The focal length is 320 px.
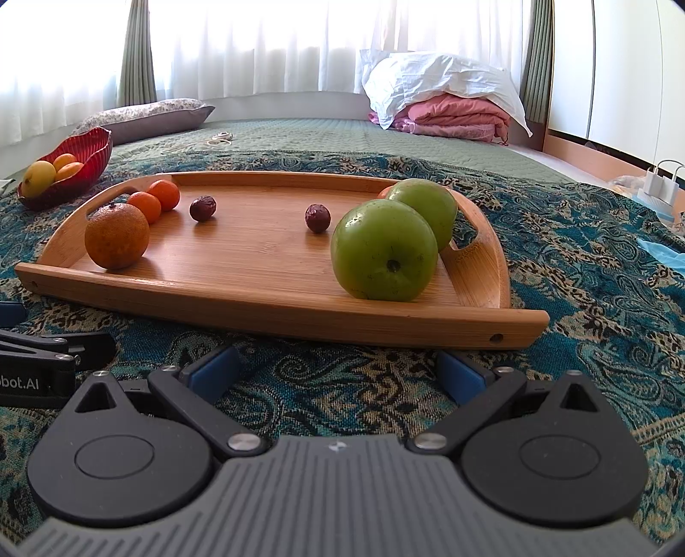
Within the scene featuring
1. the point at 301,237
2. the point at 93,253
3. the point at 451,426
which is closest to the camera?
the point at 451,426

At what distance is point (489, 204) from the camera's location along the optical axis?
1.199ft

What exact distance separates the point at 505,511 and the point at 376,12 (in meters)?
1.837

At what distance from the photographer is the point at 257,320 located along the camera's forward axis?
0.155m

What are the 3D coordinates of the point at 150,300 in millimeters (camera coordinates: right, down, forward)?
(-105, 15, 156)

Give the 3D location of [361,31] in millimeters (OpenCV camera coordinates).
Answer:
(118, -1245, 1300)

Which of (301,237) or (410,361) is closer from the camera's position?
(410,361)

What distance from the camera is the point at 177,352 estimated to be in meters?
0.149

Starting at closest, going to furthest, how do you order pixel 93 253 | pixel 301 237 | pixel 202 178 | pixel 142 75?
pixel 93 253 → pixel 301 237 → pixel 202 178 → pixel 142 75

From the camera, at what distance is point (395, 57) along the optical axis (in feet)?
4.153

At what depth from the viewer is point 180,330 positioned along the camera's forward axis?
16.3 cm

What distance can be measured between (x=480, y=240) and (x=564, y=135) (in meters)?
1.557

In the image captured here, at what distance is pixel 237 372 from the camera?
0.133 meters

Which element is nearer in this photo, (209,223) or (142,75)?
(209,223)

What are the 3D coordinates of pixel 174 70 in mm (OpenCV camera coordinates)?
(-938, -1156, 1373)

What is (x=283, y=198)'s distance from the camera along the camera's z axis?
33.7 centimetres

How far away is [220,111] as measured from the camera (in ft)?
5.037

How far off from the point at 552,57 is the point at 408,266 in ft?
6.064

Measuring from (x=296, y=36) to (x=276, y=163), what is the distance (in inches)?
52.42

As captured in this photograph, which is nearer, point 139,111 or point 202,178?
point 202,178

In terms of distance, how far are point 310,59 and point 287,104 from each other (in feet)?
0.920

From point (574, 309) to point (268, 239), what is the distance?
0.798 feet

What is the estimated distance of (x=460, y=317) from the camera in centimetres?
14.8
